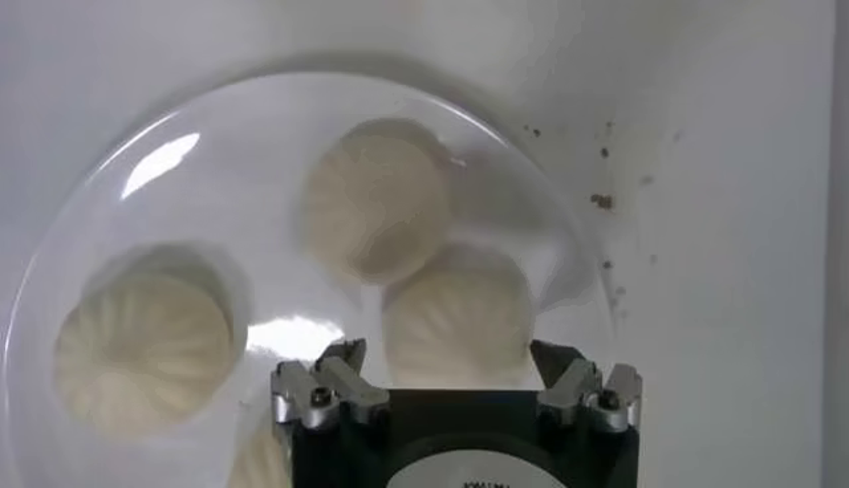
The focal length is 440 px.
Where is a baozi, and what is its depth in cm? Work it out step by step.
Location: (142, 364)
Opposite edges: (108, 289), (177, 422)
Size in the image = √((177 - 108)² + (422 - 289)²) = 150 px
Physical size ≈ 7.1 cm
Depth = focal length × physical size / size in the image = 440 × 7.1 / 150 = 20.8 cm
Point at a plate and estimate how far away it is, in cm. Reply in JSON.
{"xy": [181, 208], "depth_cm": 23.7}
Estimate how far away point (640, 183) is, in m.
0.268
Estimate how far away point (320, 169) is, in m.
0.232
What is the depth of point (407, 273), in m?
0.241
